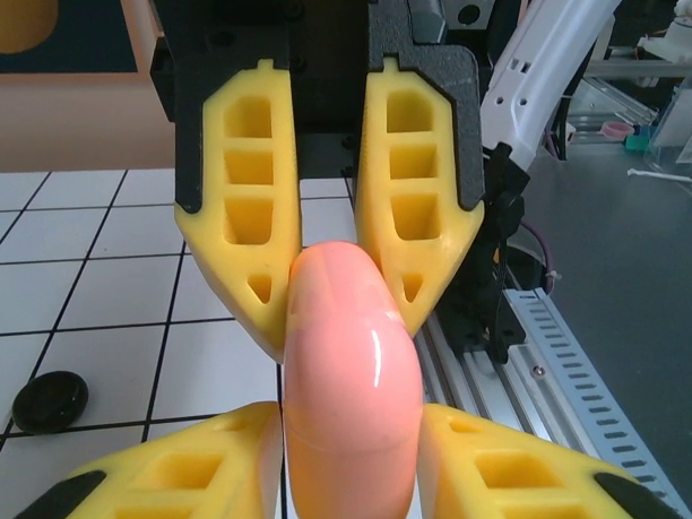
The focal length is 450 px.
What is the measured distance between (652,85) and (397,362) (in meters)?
1.29

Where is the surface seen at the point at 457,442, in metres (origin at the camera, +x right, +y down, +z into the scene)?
(0.018, 0.029, 0.071)

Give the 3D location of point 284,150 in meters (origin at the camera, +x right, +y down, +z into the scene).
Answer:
(-0.014, -0.024, 0.099)

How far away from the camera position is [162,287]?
0.44 metres

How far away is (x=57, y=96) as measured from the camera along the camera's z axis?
0.60m

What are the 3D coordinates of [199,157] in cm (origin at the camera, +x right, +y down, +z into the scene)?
(-3.2, -2.2, 9.7)

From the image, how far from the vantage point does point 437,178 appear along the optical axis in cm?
10.0

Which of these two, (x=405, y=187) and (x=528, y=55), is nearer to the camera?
(x=405, y=187)

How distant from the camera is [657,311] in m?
0.46

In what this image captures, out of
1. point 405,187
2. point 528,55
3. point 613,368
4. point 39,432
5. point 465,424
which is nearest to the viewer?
point 465,424

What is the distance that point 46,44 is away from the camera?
0.57m

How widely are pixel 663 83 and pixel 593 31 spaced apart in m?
0.96

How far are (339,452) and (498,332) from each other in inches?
14.42

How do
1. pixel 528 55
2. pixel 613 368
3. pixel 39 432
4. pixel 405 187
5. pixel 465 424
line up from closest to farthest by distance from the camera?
pixel 465 424 < pixel 405 187 < pixel 39 432 < pixel 528 55 < pixel 613 368

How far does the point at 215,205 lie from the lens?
0.313 feet

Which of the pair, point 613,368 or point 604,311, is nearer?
point 613,368

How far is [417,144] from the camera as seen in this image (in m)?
0.10

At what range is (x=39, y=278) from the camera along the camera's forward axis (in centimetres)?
44.5

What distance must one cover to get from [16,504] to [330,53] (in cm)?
34.4

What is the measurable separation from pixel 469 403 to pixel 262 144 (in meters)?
0.32

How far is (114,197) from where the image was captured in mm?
563

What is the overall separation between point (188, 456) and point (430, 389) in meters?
0.33

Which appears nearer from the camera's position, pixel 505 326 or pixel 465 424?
pixel 465 424
